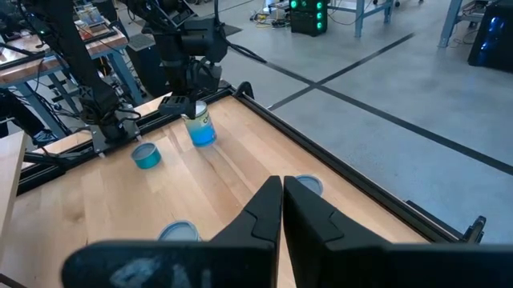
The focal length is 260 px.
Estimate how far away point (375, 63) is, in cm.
269.0
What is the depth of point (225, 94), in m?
0.85
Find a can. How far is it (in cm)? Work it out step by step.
Location: (200, 126)
Endpoints: (187, 128), (211, 120)
Span in the image = √((211 − 187)² + (128 − 120)²) = 25 px
Physical span ≈ 6.3 cm
Depth = focal length × physical span ÷ span in the image = 260 × 6.3 ÷ 25 = 65.5 cm
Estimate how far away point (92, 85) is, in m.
0.61
